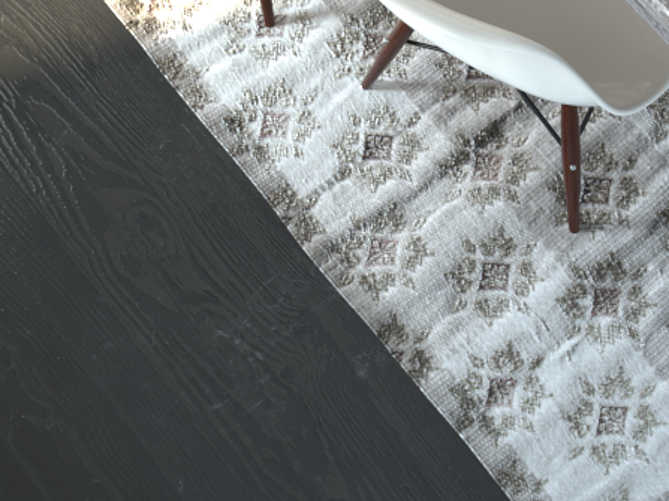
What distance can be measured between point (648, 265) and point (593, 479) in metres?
0.31

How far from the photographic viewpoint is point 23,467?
1.97 meters

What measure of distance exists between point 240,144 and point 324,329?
0.31 m

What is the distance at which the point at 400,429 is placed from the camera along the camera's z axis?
1907 mm

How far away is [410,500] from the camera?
188cm

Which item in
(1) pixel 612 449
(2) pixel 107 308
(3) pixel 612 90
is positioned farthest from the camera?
(2) pixel 107 308

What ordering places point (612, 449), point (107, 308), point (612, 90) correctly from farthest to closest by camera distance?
point (107, 308), point (612, 449), point (612, 90)

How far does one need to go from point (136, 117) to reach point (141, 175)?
96 mm

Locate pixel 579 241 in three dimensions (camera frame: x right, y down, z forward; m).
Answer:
(0.36, -0.01, 1.93)

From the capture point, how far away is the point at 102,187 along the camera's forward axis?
80.7 inches

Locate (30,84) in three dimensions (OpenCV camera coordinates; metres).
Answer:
(-0.47, -0.26, 2.11)

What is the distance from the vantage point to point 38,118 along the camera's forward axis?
2.09 metres

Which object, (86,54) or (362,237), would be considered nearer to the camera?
(362,237)

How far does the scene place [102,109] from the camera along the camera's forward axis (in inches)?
81.9

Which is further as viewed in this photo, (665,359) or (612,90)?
(665,359)

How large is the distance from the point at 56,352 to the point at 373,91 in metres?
0.61

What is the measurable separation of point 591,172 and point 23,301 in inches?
34.0

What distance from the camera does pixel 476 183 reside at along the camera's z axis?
197 cm

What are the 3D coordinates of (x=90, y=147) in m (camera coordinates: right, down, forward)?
(-0.37, -0.16, 2.07)

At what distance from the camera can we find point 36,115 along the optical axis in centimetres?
209

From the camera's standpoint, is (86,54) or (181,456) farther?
(86,54)

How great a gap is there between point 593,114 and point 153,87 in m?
0.68

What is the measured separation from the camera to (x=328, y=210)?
199 centimetres
